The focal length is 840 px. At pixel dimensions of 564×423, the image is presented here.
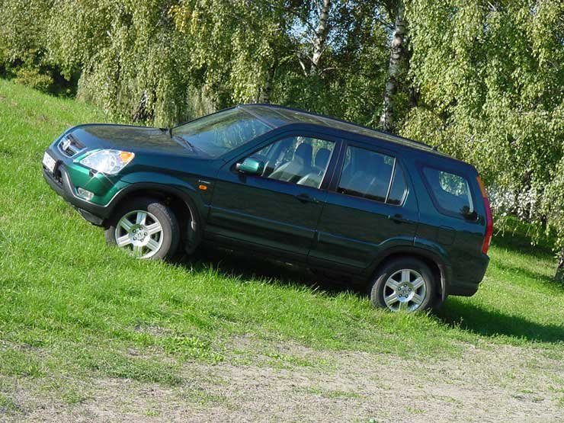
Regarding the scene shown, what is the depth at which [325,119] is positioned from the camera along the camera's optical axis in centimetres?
1021

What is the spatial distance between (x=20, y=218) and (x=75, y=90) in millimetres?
22502

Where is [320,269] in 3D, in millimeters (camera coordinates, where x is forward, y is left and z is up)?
(9359, -428, -645)

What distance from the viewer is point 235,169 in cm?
880

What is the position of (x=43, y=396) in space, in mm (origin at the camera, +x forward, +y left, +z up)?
(5105, 1451, -1125)

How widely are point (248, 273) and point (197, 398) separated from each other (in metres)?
3.94

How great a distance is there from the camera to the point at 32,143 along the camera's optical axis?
13.9 m

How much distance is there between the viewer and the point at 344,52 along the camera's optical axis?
895 inches

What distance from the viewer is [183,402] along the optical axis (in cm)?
557

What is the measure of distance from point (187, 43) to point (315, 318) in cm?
1112

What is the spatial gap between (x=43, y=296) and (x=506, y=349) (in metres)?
5.41

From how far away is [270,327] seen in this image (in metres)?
7.89

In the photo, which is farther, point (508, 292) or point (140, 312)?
point (508, 292)

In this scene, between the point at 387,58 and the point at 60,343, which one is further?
the point at 387,58

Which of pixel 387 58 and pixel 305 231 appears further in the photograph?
pixel 387 58

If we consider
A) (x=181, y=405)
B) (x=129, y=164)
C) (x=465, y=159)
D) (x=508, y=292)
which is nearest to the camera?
(x=181, y=405)

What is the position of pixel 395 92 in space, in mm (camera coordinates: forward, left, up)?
(21109, -2842, 2985)

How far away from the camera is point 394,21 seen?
870 inches

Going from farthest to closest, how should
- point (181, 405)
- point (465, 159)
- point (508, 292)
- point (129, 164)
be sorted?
point (465, 159), point (508, 292), point (129, 164), point (181, 405)

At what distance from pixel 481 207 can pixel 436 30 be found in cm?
805

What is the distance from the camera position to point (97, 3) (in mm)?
18594

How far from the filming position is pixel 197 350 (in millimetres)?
6707

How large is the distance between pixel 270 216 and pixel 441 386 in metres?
2.58
